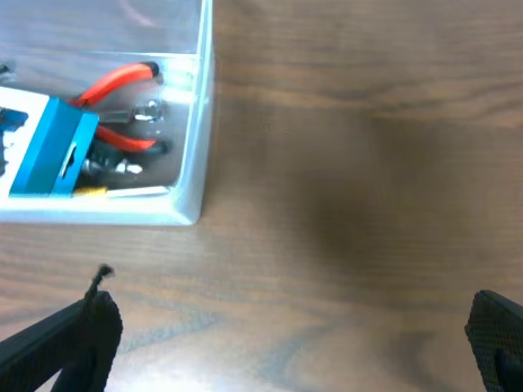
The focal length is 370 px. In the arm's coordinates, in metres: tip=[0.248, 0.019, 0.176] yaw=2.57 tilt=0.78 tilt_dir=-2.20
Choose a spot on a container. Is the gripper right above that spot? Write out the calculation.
Container: at (67, 32)
Where the gripper would land: (278, 322)
Offset right in the picture ≈ -0.204 m
Offset up in the picture ≈ 0.254 m
Picture right, in the arm's axes = (cos(yaw), sin(yaw)) = (cos(2.57), sin(2.57)) = (-0.841, 0.541)
Picture up, in the arm's axes = (-sin(yaw), cos(yaw)) = (-0.541, -0.841)
Move = offset right * picture right + offset up * picture up = -0.204 * (-0.841, 0.541) + 0.254 * (-0.541, -0.841) = (0.034, -0.324) m
Goal = tip + move = (0.248, 0.019) + (0.034, -0.324) = (0.282, -0.305) m
Distance to move = sqrt(0.034^2 + (-0.324)^2) = 0.326 m
Lined up (within 0.02 m)? 0.326 >= 0.02, so no
